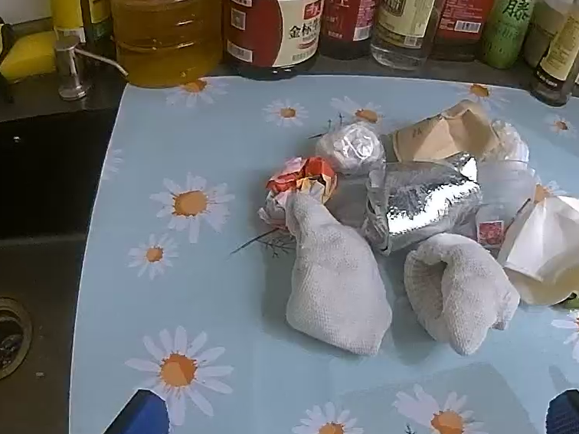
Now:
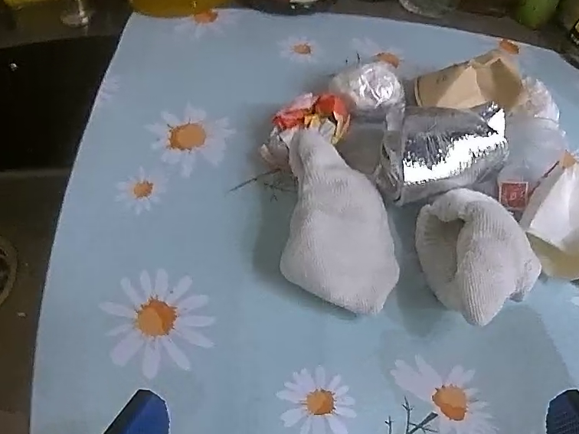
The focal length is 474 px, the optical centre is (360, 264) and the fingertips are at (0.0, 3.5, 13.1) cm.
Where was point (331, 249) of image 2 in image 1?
[330, 299]
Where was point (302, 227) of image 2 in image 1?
[302, 281]
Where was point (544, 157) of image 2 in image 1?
[516, 195]
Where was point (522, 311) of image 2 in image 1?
[506, 338]
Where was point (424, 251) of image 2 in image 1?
[413, 293]
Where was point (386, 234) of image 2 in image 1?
[378, 281]
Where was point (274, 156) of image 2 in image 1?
[272, 218]
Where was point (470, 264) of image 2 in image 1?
[454, 301]
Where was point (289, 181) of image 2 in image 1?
[288, 239]
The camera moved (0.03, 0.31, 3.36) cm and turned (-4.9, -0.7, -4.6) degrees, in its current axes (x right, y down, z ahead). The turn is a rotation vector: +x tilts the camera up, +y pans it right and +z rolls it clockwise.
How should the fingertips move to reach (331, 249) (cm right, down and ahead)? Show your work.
In image 1: (330, 299)
Lens distortion: small
With the camera's turn undone = (330, 299) rotated by (4.9, 0.7, 4.6) degrees = (335, 256)
Shift in y = 256 - 249 = 7 px, too small to triangulate
Depth ≈ 24.3 cm
Right of the camera = (x - centre x) × depth / focal length = (331 - 360) × 24.3 / 474 = -1.5 cm
Down from the camera = (y - centre y) × depth / focal length = (249 - 264) × 24.3 / 474 = -0.8 cm
Offset = (right, down, depth) - fingertips = (-1.5, -0.8, 24.3) - (0.0, 3.5, 13.1) = (-1.5, -4.3, 11.2) cm
Between the fingers? no
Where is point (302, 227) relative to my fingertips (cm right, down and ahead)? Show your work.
In image 1: (302, 281)
Lens distortion: small
With the camera's turn undone = (302, 281) rotated by (4.9, 0.7, 4.6) degrees = (308, 236)
Shift in y = 236 - 227 = 9 px, too small to triangulate
Depth ≈ 24.2 cm
Right of the camera = (x - centre x) × depth / focal length = (302 - 360) × 24.2 / 474 = -3.0 cm
Down from the camera = (y - centre y) × depth / focal length = (227 - 264) × 24.2 / 474 = -1.9 cm
Offset = (right, down, depth) - fingertips = (-3.0, -1.9, 24.2) - (0.0, 3.5, 13.1) = (-3.0, -5.4, 11.1) cm
Between the fingers? no
